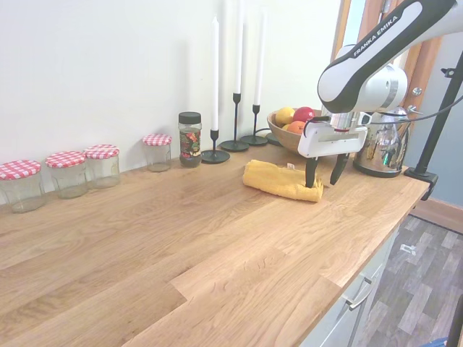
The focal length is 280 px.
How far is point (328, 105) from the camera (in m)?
0.543
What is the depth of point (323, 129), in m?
0.657
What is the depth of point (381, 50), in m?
0.442
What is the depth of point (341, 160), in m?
0.749
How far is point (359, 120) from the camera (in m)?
0.669
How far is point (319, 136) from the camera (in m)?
0.665
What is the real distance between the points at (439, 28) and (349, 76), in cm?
13.4
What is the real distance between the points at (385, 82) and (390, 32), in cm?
11.5
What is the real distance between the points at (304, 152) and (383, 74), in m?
0.226
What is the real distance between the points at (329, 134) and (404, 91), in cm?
17.6
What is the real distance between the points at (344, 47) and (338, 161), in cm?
28.7
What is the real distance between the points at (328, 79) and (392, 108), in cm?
15.5
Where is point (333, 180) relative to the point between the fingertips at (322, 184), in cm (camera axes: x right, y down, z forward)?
3.5, -1.1, 1.6
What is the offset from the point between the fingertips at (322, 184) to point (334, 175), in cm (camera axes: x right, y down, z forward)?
3.7, -2.6, 0.9
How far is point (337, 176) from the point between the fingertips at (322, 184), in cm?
4.8
